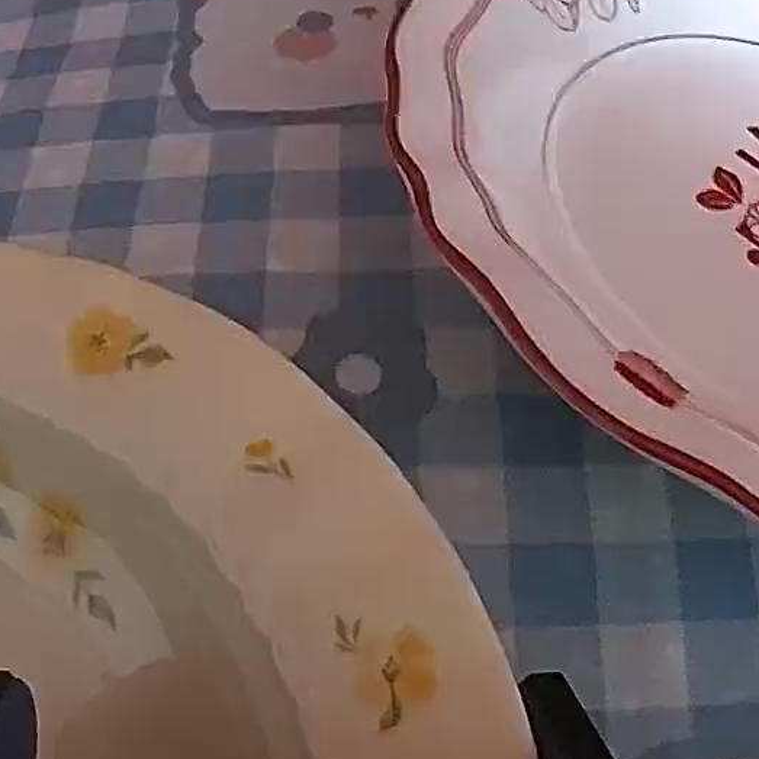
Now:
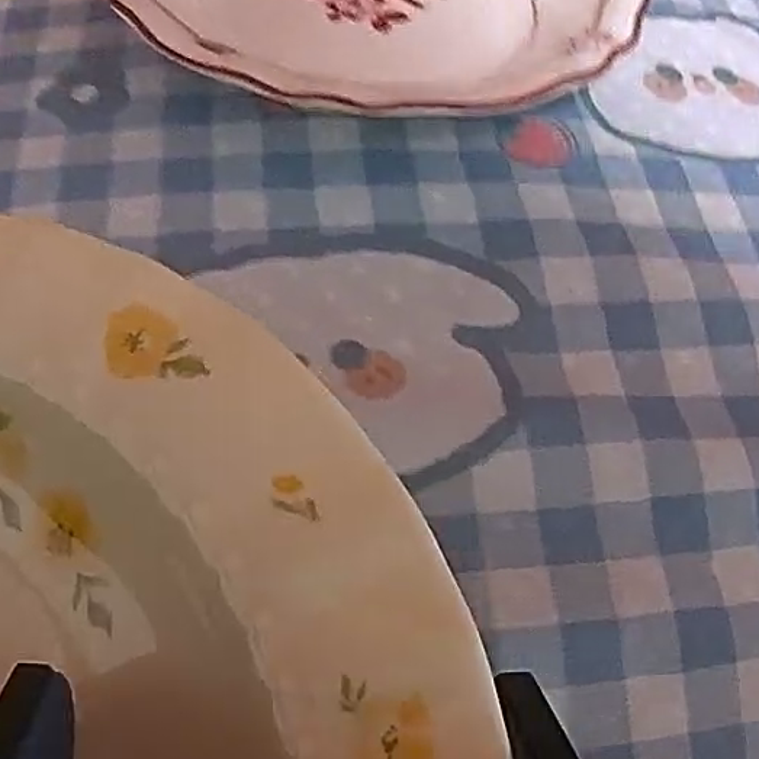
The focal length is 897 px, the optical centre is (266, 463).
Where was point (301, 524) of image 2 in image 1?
moved
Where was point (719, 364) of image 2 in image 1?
out of view
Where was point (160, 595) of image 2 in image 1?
moved
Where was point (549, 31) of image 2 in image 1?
out of view
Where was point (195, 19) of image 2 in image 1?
[560, 260]
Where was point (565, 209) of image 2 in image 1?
out of view
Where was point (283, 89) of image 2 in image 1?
out of view
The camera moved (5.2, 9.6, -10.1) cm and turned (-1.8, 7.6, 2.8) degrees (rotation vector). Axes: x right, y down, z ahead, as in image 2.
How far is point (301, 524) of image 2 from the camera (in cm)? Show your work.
In image 1: it moved, so can't triangulate
Estimated depth ≈ 11.1 cm
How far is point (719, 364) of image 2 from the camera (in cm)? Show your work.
In image 1: out of view, so can't triangulate
Estimated depth ≈ 21.9 cm
